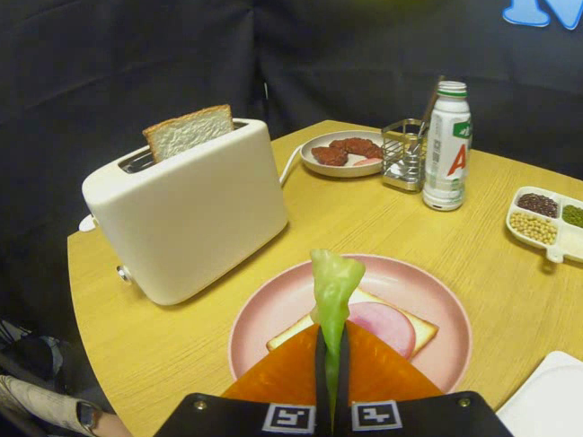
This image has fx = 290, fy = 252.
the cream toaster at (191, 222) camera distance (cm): 29
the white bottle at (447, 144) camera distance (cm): 33
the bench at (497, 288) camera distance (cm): 25
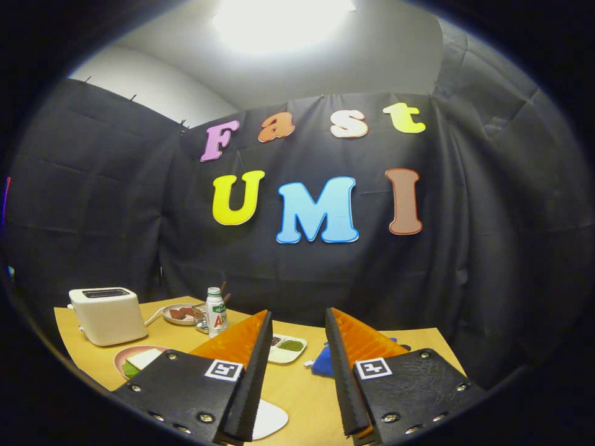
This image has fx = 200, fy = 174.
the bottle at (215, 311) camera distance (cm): 49
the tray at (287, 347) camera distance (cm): 46
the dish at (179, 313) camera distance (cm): 64
